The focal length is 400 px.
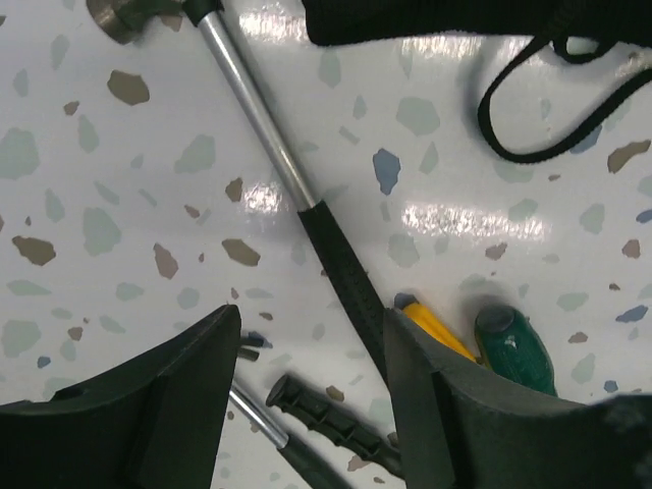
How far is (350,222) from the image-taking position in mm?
198

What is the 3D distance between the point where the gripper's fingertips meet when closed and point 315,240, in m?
0.05

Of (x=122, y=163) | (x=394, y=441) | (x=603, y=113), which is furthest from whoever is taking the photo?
(x=394, y=441)

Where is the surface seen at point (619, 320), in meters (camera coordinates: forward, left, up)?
(0.213, -0.156, -0.039)

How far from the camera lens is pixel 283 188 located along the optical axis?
0.635 feet

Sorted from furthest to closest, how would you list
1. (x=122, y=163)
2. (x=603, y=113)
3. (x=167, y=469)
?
(x=122, y=163) → (x=603, y=113) → (x=167, y=469)

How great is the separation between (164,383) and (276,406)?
0.18 metres

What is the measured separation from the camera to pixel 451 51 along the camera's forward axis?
6.53 inches

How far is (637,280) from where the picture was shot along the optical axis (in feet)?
0.67

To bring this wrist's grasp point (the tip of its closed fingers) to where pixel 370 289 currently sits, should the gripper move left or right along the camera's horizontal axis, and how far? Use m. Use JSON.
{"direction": "right", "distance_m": 0.028}

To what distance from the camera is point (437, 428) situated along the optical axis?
7.5 cm

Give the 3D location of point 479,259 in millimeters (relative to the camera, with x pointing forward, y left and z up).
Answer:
(203, -75, -6)

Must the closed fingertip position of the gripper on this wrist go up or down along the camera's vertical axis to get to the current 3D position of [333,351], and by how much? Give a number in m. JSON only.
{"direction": "down", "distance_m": 0.036}

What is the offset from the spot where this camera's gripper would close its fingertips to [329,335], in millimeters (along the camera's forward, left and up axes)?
(78, -7, -26)

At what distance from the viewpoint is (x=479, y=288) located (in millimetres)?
209

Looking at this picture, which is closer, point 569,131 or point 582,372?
point 569,131

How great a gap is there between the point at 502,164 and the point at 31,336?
0.28m

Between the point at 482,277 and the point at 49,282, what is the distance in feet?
0.78

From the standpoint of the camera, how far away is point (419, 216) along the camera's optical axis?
0.20 meters

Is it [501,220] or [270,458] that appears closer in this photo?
[501,220]

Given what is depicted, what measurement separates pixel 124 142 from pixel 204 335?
0.416 feet

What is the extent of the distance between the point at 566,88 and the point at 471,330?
0.13 meters

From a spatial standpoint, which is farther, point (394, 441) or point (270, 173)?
point (394, 441)

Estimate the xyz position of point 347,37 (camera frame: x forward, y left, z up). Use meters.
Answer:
(0.150, -0.006, 0.080)

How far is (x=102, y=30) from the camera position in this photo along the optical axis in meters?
0.17

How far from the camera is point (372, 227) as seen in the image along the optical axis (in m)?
0.20

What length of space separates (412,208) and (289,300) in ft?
0.27
